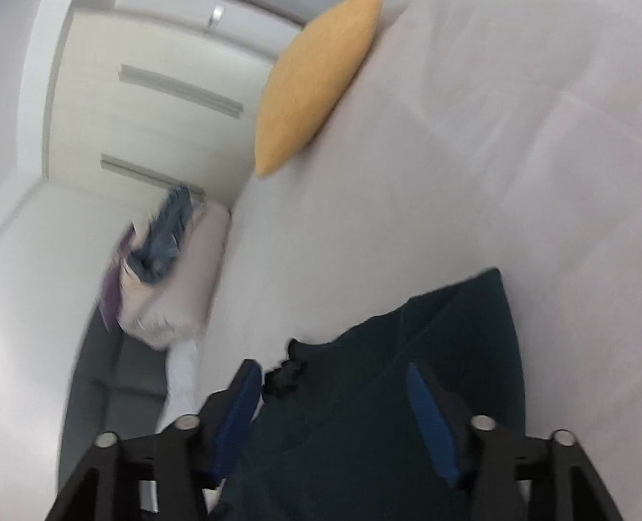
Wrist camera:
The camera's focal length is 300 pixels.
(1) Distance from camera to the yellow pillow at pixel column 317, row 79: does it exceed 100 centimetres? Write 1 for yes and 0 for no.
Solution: 0
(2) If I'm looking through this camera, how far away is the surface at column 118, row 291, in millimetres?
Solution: It's 1142 millimetres away.
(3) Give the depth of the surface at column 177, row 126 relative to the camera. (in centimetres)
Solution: Maybe 196.4 centimetres.
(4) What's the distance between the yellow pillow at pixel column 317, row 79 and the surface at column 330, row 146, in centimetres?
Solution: That's roughly 13.8 centimetres.
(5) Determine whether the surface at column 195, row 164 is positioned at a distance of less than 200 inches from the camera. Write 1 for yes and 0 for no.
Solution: 1
